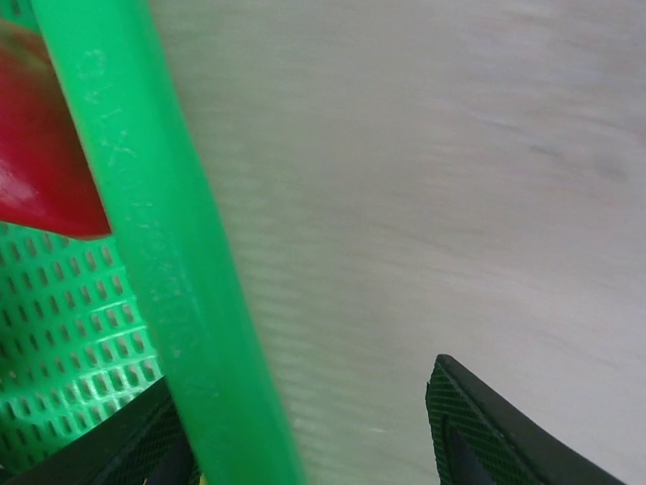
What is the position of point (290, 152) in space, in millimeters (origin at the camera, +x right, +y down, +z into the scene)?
(-11, -32, 147)

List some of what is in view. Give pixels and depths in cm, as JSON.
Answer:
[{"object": "strawberry", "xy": [35, 152], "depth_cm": 10.2}, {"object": "table", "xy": [453, 152], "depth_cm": 14.6}]

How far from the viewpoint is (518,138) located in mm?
145

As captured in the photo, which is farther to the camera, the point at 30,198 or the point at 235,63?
the point at 235,63

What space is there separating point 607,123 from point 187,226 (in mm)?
153

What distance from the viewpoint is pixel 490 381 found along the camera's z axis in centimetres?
15.5

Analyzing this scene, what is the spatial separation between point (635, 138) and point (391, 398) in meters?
0.13

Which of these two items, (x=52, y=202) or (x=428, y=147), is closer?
(x=52, y=202)

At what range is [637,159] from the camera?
0.14 meters

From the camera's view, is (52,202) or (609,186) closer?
(52,202)

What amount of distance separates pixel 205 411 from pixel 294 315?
0.08 meters

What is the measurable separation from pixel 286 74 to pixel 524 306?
0.409 ft

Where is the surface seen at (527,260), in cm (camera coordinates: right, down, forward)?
(7.8, 0.8, 14.9)

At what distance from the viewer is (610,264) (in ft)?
0.49

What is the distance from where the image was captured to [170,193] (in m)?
0.07

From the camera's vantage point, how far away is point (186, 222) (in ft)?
0.23

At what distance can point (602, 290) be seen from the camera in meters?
0.15

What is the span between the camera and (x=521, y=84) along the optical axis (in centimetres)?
14.3
